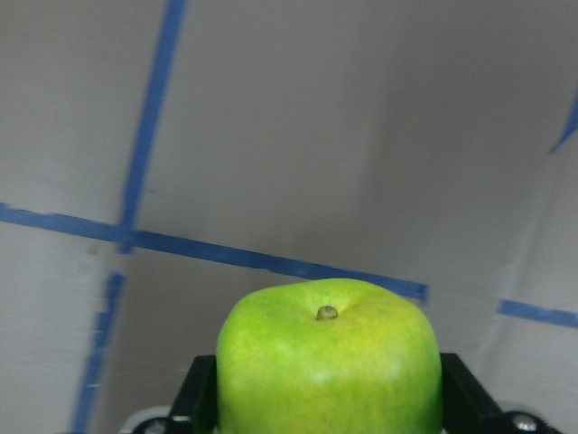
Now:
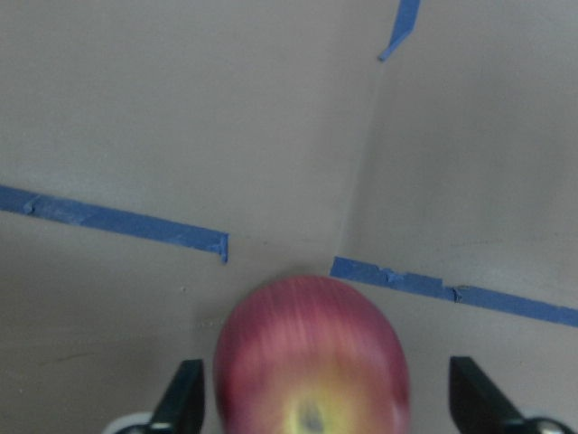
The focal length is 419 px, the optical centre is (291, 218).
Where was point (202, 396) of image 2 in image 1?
on the gripper
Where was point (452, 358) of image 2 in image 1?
on the gripper
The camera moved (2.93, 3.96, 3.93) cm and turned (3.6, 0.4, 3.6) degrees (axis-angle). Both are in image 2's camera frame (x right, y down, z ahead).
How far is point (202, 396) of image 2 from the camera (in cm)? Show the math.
Match in image 1: it moves with the camera, so can't triangulate
Estimated depth: about 14.5 cm
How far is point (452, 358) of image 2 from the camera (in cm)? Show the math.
Match in image 1: it moves with the camera, so can't triangulate
Estimated depth: about 14.3 cm
